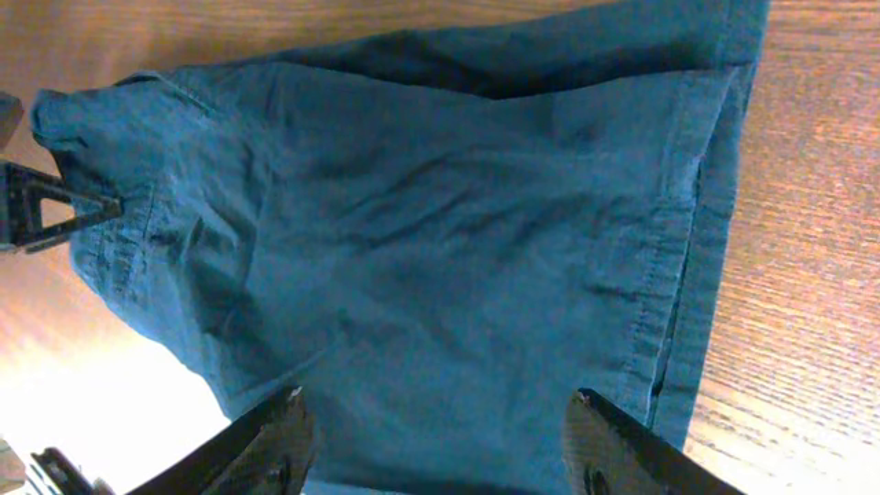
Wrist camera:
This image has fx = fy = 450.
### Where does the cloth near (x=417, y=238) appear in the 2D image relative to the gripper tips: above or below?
Above

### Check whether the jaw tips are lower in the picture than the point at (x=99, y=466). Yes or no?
No

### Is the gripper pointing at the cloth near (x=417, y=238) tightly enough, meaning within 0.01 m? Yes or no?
No

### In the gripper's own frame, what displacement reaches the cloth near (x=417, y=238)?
Left by 0.012 m, down by 0.029 m, forward by 0.158 m

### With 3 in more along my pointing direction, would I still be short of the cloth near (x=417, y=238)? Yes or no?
Yes

